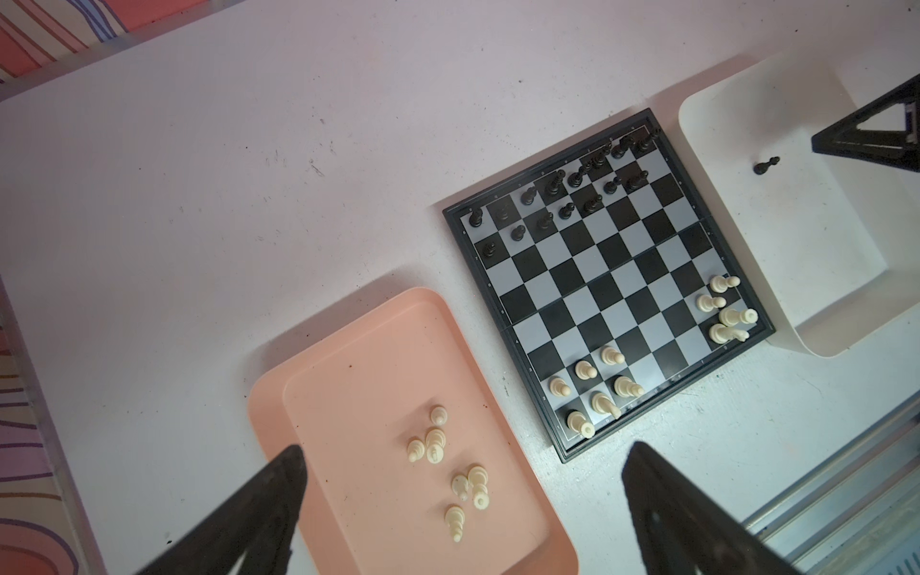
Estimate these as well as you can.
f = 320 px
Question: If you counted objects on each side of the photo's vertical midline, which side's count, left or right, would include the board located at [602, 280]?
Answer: Right.

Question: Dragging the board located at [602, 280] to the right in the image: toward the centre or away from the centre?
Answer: Away from the centre.

